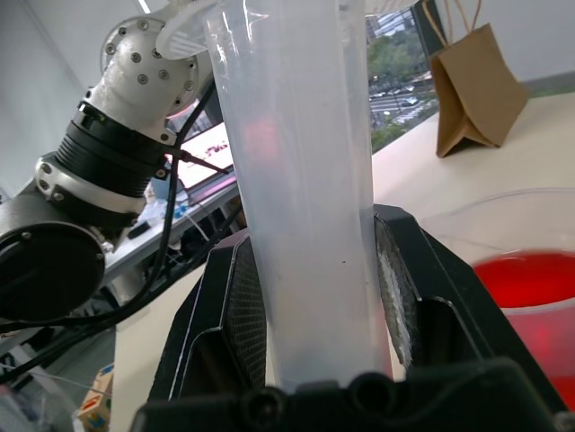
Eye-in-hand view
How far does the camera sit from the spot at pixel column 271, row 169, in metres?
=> 0.079 metres, roughly.
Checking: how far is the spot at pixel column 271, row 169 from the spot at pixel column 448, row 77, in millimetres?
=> Just about 519 millimetres.
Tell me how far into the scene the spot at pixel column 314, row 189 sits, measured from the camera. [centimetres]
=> About 7.9 centimetres.
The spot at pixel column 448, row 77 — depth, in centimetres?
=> It's roughly 50.1 centimetres from the lens.
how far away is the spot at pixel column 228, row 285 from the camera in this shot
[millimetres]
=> Close to 70 millimetres.
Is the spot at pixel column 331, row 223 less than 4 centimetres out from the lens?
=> No.
